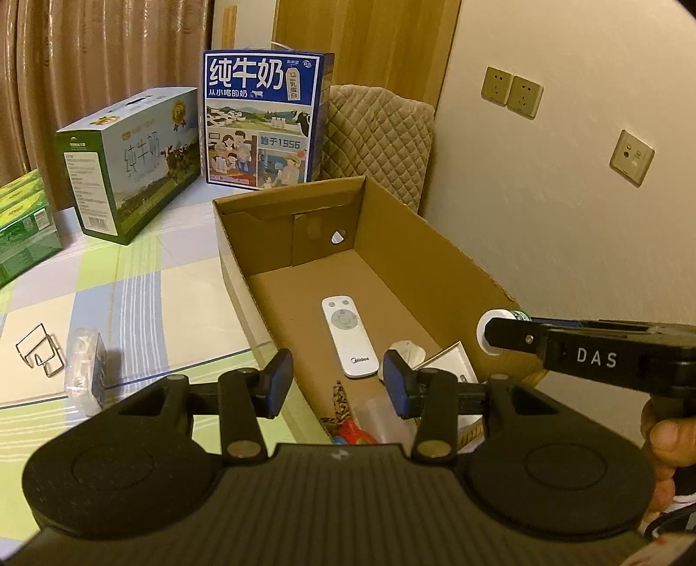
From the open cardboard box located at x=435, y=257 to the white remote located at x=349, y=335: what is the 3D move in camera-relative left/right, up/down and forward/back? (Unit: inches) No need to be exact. Left: 4 inches, then down: 4 inches, then forward: 0 inches.
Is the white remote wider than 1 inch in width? Yep.
